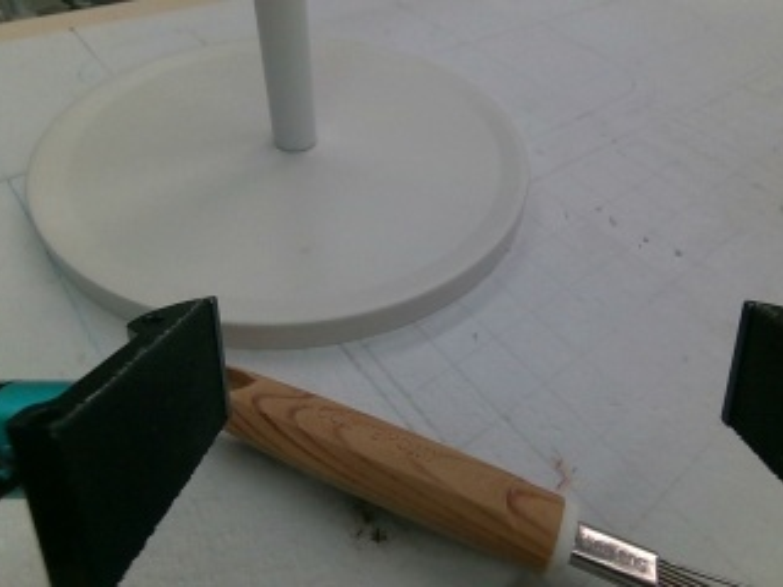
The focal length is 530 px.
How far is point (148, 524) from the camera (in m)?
0.07
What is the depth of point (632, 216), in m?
0.24
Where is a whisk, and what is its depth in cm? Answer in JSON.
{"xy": [395, 470], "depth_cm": 13.5}
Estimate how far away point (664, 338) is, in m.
0.20
